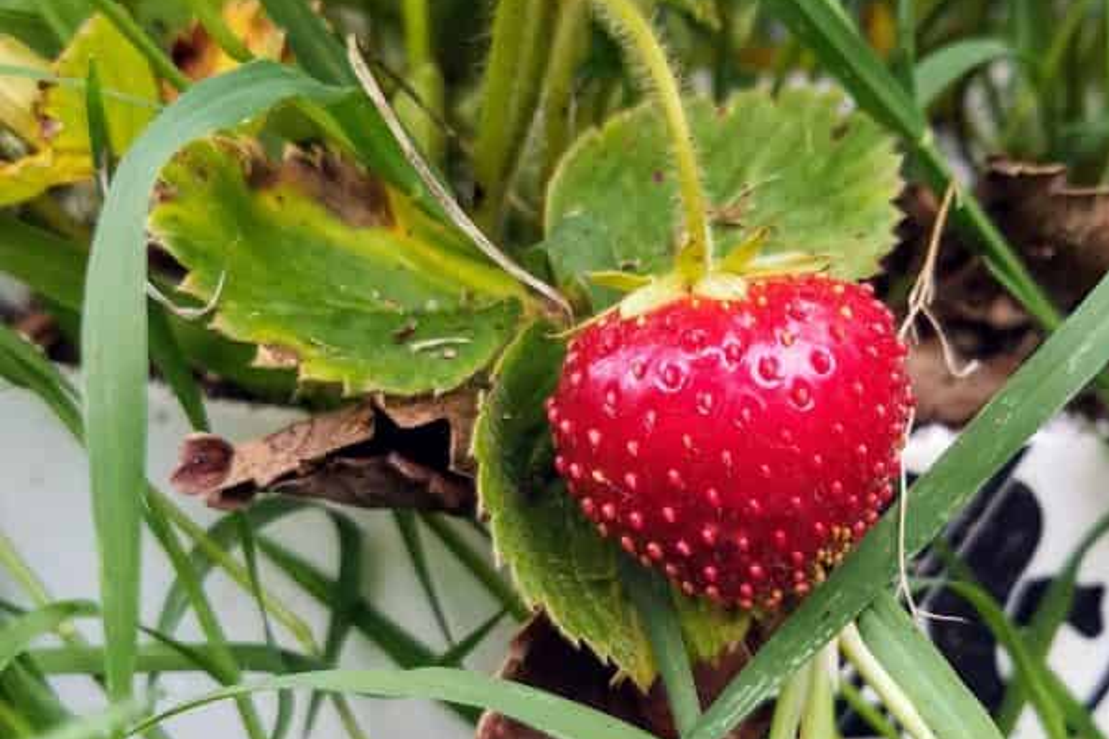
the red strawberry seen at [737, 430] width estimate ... 2.8 centimeters
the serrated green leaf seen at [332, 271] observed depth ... 21.0 centimeters
